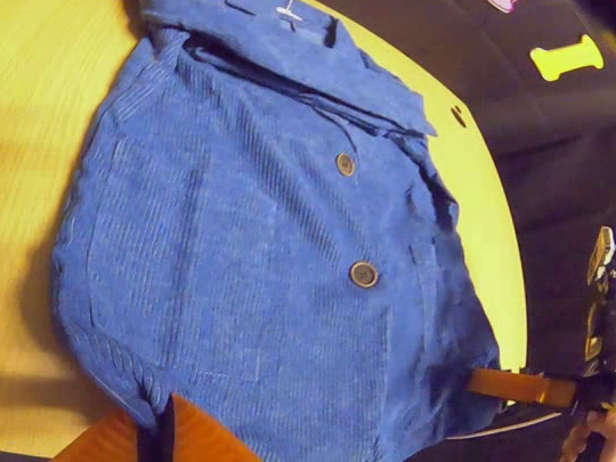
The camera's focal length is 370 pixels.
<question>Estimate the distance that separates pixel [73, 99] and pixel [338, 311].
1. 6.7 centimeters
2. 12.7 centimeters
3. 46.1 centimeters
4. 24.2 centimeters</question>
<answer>4.</answer>
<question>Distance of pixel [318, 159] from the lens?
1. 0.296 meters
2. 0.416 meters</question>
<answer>1.</answer>
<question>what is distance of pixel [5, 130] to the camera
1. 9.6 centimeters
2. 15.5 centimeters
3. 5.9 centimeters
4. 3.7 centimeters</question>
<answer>2.</answer>
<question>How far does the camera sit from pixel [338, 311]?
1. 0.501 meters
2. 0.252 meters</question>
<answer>2.</answer>
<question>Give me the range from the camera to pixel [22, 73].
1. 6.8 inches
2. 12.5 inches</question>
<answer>1.</answer>
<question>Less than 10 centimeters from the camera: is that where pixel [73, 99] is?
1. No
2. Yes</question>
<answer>1.</answer>
